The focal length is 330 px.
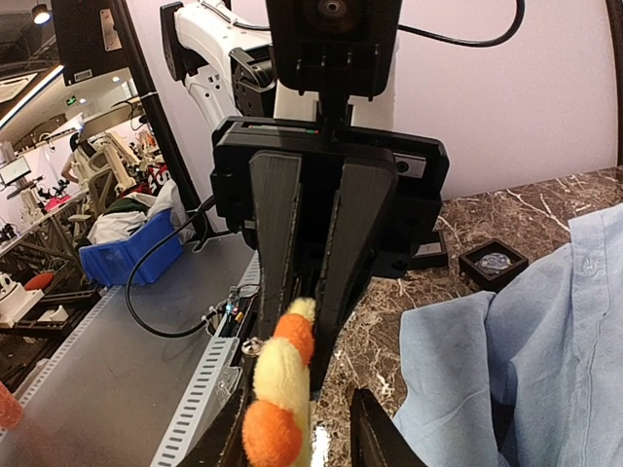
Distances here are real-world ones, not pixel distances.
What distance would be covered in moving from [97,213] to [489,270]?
110.46 inches

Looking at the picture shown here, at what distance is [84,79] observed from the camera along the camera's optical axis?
0.64m

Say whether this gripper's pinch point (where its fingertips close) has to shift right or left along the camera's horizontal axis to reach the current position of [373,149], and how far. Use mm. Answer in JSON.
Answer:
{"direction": "right", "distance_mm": 26}

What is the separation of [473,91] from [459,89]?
1.11 inches

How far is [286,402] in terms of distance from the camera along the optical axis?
67 mm

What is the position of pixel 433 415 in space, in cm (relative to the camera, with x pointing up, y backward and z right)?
(-13.8, -21.5, 10.0)

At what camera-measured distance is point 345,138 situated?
0.13 m

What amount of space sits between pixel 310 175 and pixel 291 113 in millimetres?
34

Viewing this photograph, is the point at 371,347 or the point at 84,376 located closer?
the point at 371,347

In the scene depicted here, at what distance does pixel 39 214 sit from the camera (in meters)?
2.47

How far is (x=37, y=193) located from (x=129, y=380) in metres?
3.25

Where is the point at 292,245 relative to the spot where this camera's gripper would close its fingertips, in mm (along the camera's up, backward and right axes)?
(48, -9, -4)

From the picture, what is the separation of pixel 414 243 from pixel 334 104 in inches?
2.86

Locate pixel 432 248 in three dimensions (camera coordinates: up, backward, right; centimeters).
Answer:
(-2.1, -46.1, 18.9)

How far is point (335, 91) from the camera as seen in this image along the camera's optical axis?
9.8 cm

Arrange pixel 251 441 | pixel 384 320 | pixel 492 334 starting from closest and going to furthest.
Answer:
pixel 251 441
pixel 492 334
pixel 384 320

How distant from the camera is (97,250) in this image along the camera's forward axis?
640 mm

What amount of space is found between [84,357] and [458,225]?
681 millimetres

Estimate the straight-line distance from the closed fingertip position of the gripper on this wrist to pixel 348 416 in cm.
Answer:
22.4

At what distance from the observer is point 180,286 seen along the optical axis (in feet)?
1.97

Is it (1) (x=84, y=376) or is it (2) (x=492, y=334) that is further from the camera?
(1) (x=84, y=376)

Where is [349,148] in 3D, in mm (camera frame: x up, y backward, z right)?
(32, -121, 18)

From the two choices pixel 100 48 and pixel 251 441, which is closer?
pixel 251 441

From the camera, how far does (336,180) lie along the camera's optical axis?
12.4 cm

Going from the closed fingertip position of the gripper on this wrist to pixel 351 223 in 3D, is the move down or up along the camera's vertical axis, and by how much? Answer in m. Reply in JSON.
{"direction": "up", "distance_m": 0.055}

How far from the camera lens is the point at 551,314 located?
0.584 feet

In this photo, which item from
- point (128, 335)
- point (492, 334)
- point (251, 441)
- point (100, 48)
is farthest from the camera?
point (100, 48)
